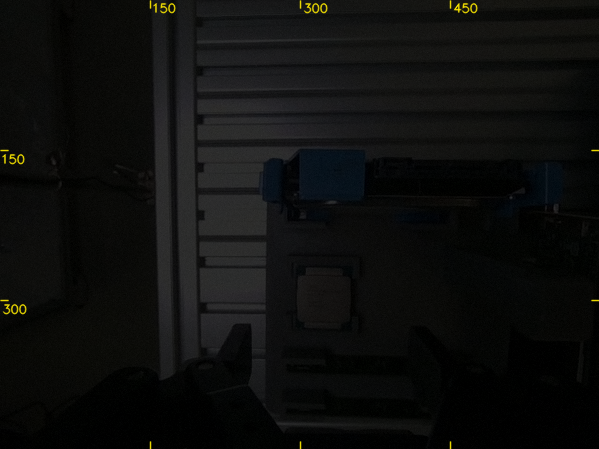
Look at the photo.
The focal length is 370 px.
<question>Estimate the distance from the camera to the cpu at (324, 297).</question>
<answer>28.9 centimeters</answer>
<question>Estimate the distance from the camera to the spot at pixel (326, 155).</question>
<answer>14.6 centimeters</answer>
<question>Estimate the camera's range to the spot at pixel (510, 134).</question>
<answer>29.5 centimeters</answer>
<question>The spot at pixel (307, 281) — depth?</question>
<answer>29.0 centimeters</answer>
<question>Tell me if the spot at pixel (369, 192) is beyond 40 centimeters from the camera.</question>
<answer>no</answer>
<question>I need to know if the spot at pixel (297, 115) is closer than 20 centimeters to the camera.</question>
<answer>no</answer>
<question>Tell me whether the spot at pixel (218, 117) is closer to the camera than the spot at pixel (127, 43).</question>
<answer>yes</answer>
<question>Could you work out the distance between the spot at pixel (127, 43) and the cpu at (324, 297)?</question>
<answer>115.3 centimeters</answer>
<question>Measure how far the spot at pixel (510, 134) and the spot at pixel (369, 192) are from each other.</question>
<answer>21.3 centimeters</answer>
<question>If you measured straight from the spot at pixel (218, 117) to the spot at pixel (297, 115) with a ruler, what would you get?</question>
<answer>6.6 centimeters</answer>
